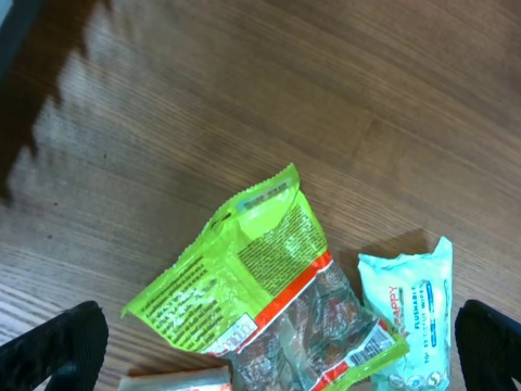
Prompt: Quick sanity check: is the green packet closer than 0.29 m to the end effector tips? (Y/N)
Response: Y

Prompt: If the gripper were to line up with the barcode near (380, 342), would it shift left or right? Tell me briefly.
Response: Easy: right.

Prompt: What is the forward (approach-axis) distance from the jaw tips to the barcode near (380, 342)? Tell me briefly.
Response: Close to 0.112 m.

